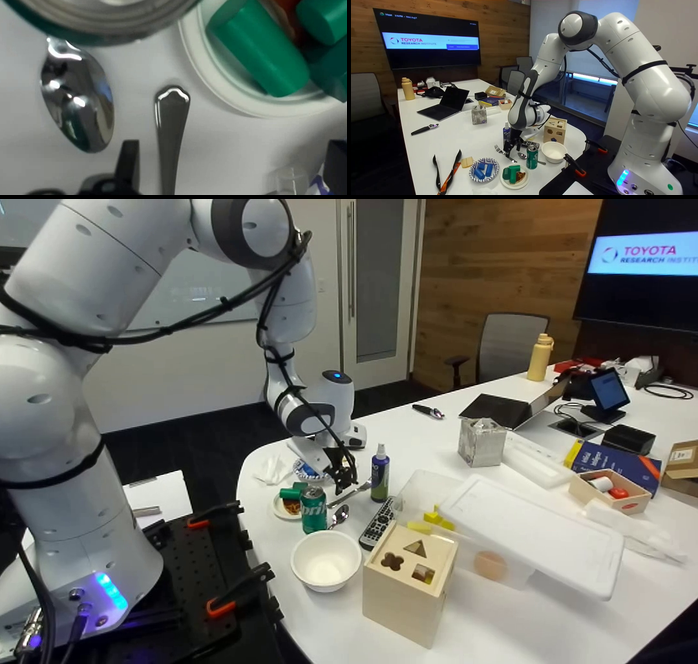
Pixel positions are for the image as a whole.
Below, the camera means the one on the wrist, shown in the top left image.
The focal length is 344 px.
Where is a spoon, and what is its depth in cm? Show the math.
Location: (78, 103)
Opposite edges: (46, 106), (107, 80)
Apparent size = √((107 - 46)² + (106 - 80)²) = 66 px
Physical size ≈ 3.8 cm
Depth = focal length × physical size / apparent size = 344 × 3.8 / 66 = 19.8 cm
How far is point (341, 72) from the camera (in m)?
0.195
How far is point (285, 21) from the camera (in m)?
0.208
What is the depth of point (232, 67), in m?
0.214
